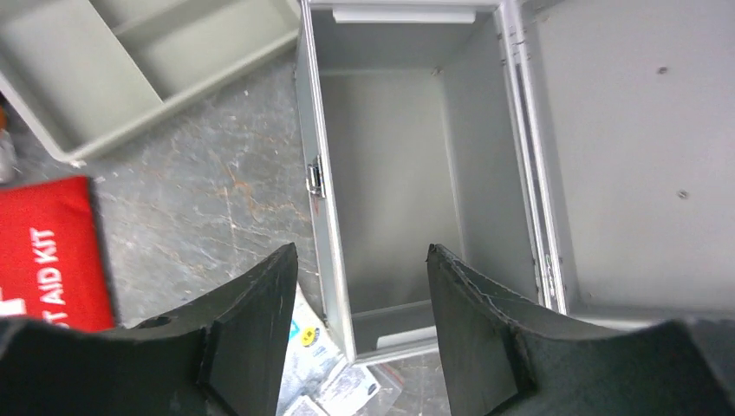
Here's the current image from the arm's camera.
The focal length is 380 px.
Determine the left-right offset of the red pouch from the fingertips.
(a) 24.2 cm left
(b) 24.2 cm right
(a) 24.2 cm left
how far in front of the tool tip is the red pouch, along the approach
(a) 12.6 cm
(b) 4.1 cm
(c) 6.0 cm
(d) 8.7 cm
(c) 6.0 cm
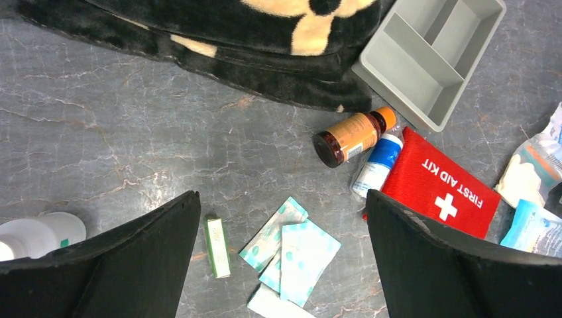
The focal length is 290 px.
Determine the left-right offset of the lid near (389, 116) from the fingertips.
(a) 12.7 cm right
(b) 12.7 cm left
(a) 12.7 cm right
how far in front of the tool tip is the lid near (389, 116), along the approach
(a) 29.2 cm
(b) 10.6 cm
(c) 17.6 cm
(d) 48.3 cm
(c) 17.6 cm
